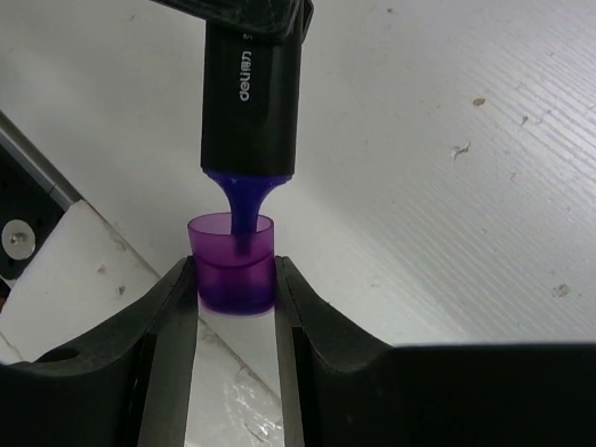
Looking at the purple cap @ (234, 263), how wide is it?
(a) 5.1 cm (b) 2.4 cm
b
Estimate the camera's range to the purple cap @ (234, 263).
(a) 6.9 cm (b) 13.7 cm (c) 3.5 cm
b
